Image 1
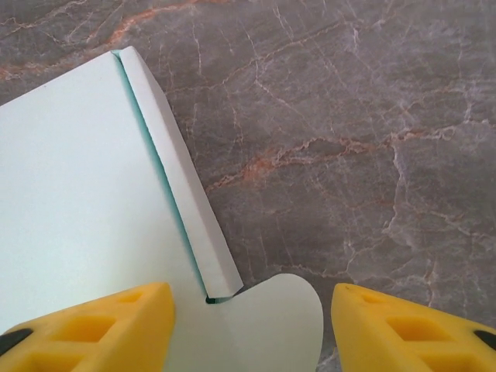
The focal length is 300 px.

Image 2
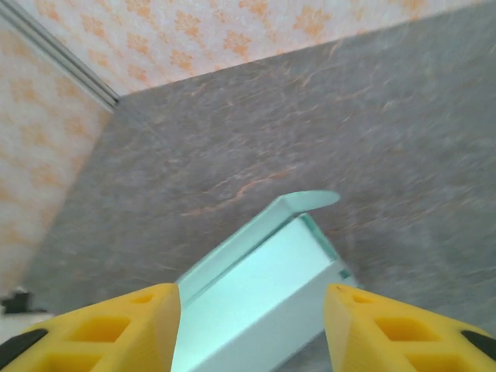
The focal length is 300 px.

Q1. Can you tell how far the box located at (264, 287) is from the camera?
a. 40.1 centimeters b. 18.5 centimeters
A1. b

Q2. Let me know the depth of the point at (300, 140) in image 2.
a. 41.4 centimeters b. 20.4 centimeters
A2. a

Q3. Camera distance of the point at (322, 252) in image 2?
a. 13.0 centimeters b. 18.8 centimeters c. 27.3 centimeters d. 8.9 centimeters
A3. b

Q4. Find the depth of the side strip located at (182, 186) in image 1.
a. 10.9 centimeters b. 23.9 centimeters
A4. a

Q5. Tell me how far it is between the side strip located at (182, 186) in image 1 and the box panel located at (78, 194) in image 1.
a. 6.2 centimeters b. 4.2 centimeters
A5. b

